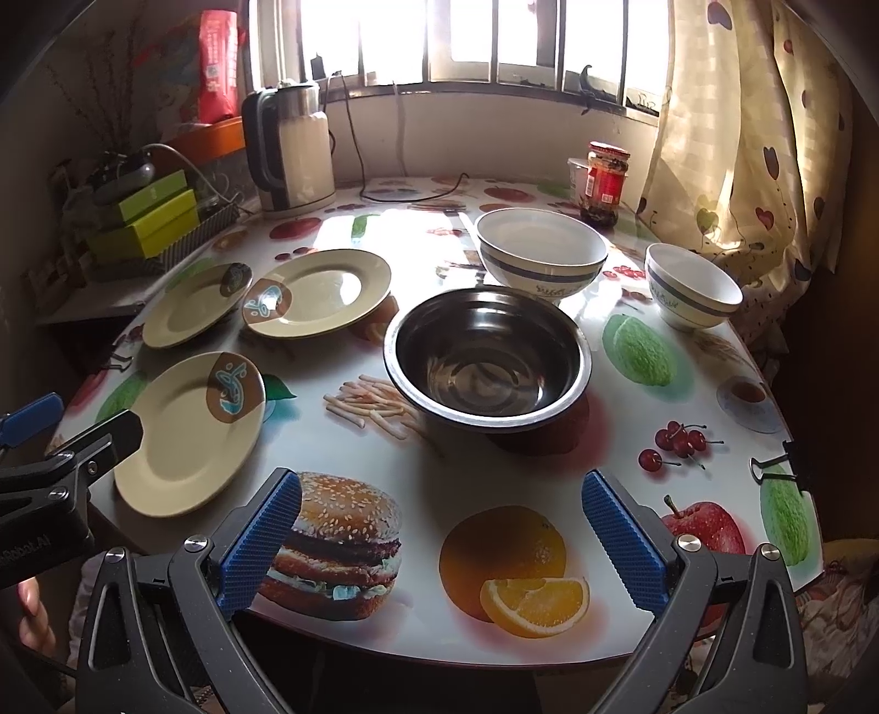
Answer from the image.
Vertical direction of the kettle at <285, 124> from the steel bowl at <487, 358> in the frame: up
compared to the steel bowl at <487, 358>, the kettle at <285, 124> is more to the left in this shot.
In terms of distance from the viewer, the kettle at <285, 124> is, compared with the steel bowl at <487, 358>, farther.
